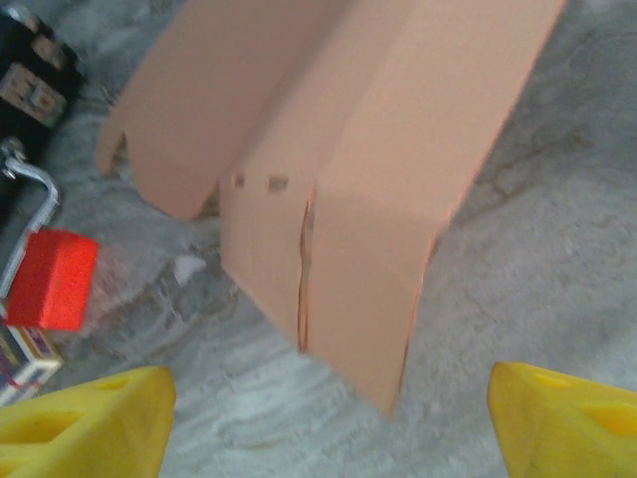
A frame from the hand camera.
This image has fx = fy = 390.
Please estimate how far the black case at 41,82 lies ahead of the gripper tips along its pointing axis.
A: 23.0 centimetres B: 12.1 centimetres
A
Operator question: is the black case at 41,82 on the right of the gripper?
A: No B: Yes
A
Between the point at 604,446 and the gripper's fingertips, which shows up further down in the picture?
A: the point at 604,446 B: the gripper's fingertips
A
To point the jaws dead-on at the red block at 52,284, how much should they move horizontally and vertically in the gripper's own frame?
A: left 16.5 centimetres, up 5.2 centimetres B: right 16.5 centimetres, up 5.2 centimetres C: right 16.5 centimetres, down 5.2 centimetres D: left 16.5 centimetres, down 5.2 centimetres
D
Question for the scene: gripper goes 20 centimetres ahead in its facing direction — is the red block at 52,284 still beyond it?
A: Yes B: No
B
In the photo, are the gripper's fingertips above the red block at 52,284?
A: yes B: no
B
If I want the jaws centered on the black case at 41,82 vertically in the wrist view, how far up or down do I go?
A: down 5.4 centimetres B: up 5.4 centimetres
B
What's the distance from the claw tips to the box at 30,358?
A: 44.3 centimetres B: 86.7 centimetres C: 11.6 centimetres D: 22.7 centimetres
D
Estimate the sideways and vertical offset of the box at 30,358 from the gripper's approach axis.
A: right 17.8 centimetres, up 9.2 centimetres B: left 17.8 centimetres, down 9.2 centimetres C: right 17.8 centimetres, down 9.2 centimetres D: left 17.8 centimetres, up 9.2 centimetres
B
